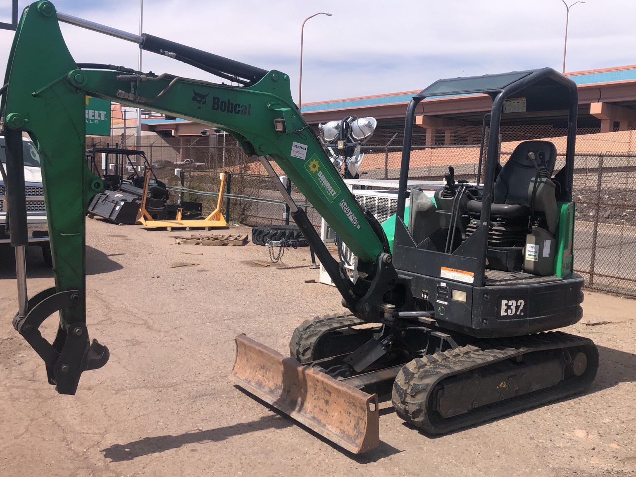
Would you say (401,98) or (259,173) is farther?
(401,98)

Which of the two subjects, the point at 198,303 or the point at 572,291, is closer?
the point at 572,291

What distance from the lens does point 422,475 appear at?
13.7 feet

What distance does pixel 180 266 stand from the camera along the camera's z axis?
36.3 ft

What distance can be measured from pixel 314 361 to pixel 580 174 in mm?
22063

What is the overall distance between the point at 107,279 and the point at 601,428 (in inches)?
285

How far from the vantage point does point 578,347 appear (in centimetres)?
599

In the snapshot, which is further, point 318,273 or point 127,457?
point 318,273

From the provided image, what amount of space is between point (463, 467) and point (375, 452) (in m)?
0.60

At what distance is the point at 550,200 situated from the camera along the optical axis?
18.0 ft

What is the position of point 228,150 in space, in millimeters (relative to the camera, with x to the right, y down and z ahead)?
(-3158, -3116, 22171)

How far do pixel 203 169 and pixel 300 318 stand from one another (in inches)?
598

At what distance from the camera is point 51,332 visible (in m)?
7.03

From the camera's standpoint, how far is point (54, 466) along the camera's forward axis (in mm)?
4058

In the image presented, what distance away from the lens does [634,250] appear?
15.2m

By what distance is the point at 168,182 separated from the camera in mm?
22552

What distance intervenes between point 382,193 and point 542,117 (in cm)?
330

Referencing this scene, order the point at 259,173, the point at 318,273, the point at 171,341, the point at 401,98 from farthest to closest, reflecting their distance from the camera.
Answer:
the point at 401,98 → the point at 259,173 → the point at 318,273 → the point at 171,341

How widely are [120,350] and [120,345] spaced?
15 centimetres

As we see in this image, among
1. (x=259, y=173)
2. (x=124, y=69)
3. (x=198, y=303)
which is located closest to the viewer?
(x=124, y=69)

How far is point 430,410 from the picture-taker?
478 centimetres

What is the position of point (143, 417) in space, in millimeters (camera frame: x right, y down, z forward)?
(-1339, 1371, 4861)

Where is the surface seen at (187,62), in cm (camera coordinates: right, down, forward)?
(-96, -128, 456)
